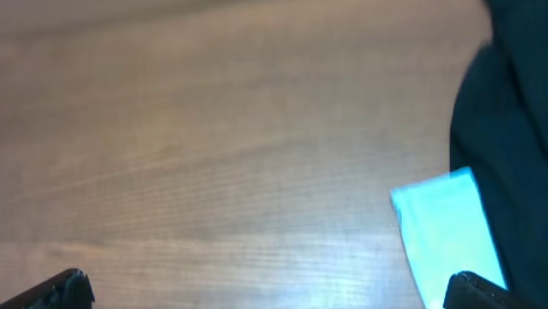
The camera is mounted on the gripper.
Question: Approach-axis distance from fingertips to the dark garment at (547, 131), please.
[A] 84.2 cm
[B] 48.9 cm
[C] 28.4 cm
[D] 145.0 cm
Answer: C

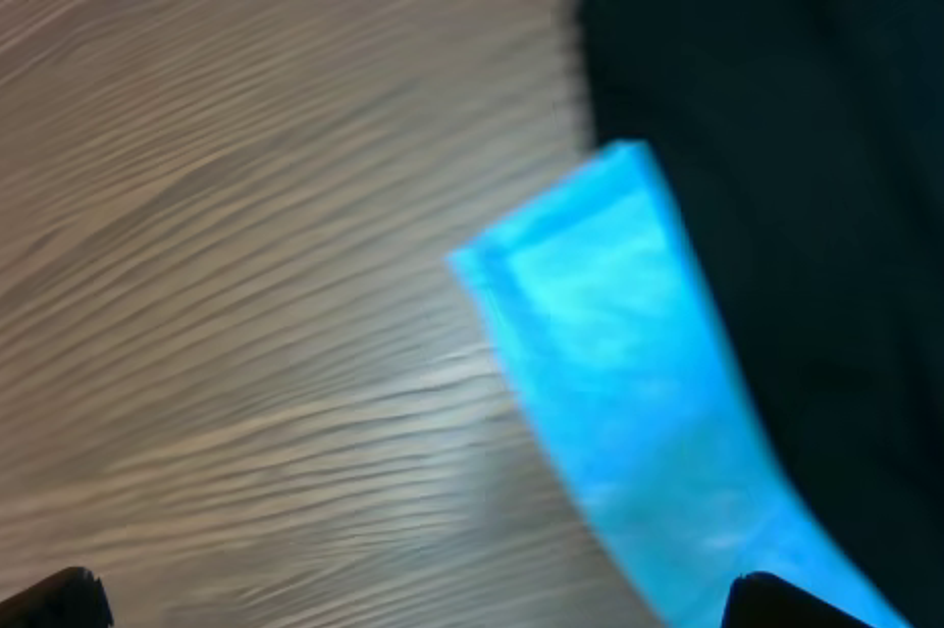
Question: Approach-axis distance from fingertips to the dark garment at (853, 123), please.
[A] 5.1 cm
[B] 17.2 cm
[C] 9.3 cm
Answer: B

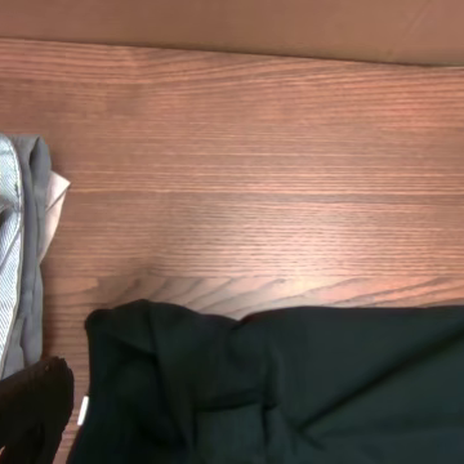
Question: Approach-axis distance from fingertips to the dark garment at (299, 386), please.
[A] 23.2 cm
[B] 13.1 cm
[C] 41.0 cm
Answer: A

